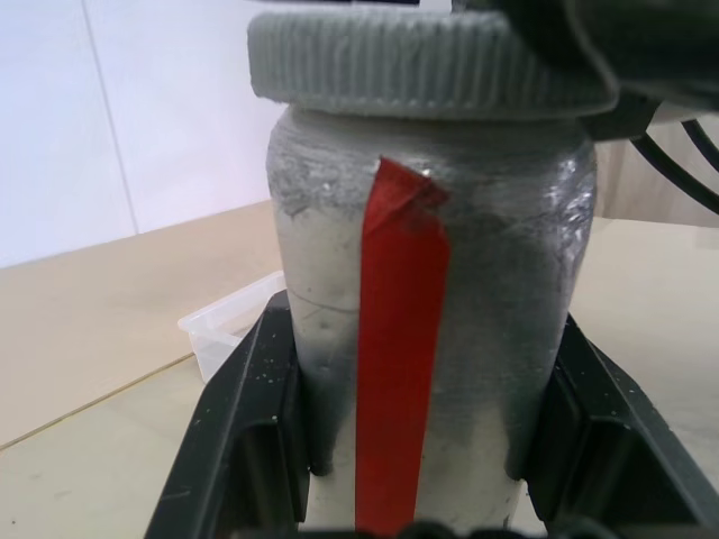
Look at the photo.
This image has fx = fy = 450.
> Which is the more faraway one, the surface at (319, 97) or the surface at (138, 382)?
surface at (138, 382)
> Distance of the surface at (488, 482) from the lens? Answer in cm. Round it. Number only.
7
> What's the length of the vector from the surface at (118, 89) to the surface at (410, 478)? Answer in cm. Round it. Number only.
67
> If you stretched a string from the surface at (488, 482) straight to the surface at (138, 382), how long would it be? Answer in cm. Round it. Number only.
27
> Depth-wise, the surface at (118, 89) or the surface at (339, 399): which comes first?
surface at (339, 399)
